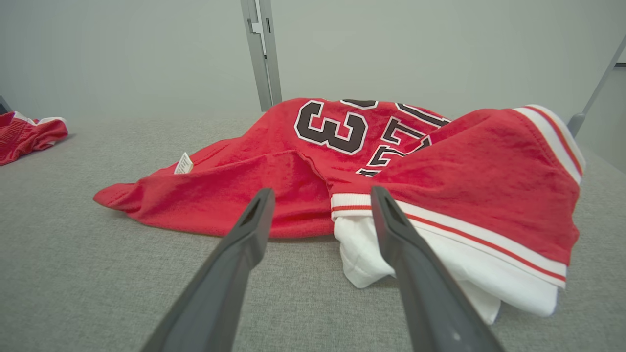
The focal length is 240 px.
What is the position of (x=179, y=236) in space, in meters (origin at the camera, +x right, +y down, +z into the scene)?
(-0.118, 0.054, 0.212)

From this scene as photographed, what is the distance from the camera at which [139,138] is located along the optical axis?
0.371 meters

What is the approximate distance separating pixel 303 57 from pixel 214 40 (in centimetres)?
25.9

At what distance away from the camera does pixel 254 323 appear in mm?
159

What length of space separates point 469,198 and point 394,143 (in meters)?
0.102

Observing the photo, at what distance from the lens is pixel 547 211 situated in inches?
6.07

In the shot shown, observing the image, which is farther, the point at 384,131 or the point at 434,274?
the point at 384,131

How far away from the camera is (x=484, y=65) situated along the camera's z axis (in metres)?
0.664

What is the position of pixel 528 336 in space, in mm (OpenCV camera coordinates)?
(138, 103, 146)

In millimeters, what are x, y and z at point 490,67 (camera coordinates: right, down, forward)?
(504, -307, 666)

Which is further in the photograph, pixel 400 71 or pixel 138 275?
pixel 400 71

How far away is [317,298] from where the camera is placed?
0.553 ft

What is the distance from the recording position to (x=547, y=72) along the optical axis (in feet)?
2.170

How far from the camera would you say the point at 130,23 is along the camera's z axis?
66.4cm

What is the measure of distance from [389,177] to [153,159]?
296 mm

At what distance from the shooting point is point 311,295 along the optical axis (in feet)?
0.558

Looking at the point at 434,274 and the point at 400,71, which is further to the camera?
the point at 400,71

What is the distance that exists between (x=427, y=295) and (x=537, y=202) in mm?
152

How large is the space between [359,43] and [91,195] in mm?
667

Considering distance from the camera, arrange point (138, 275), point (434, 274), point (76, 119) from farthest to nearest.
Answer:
point (76, 119) → point (138, 275) → point (434, 274)

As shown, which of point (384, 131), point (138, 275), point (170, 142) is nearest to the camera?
point (138, 275)

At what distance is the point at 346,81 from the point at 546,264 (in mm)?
662

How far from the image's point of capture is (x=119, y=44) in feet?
2.297
